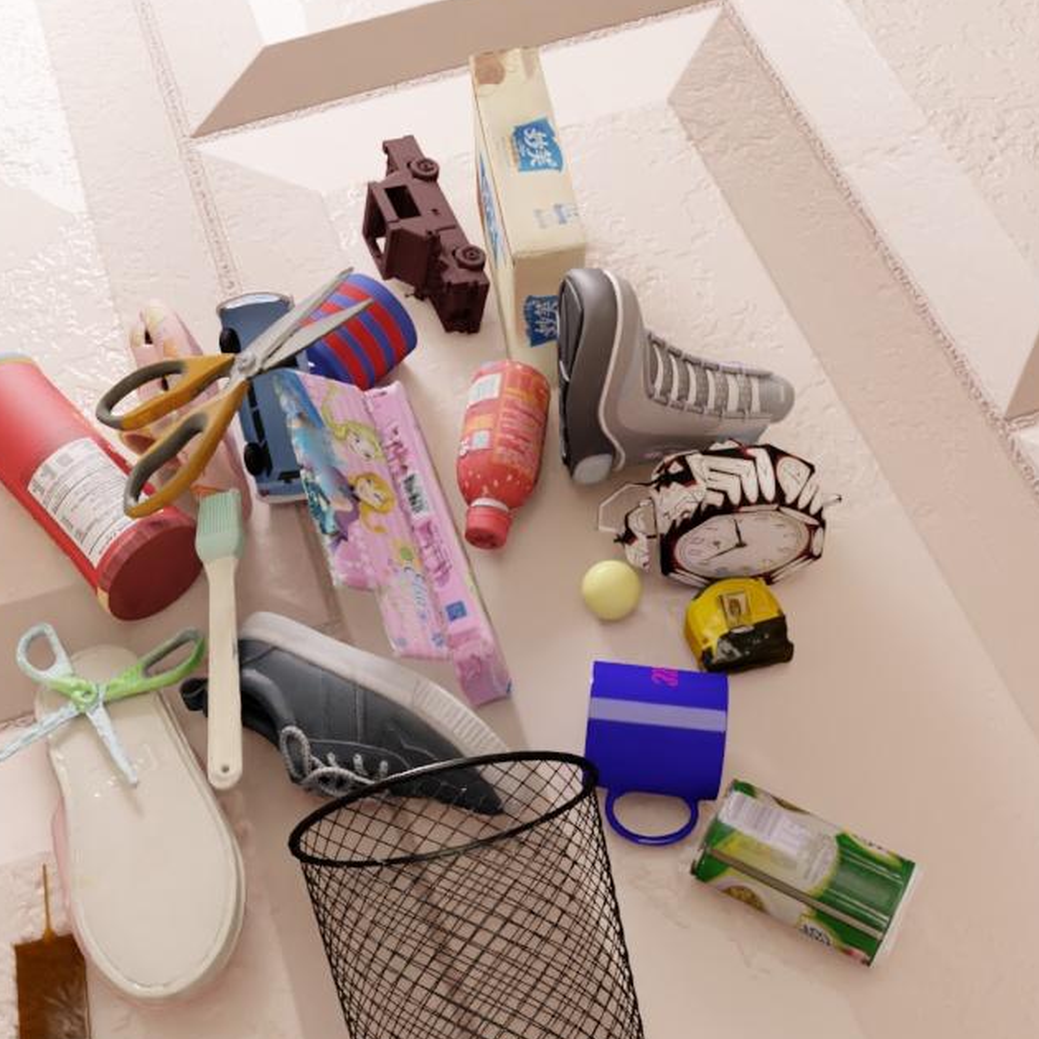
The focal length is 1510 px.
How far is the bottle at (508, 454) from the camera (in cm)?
107.9
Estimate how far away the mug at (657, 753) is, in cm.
95.0
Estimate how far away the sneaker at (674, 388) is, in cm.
98.9
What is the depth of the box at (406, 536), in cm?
100.7
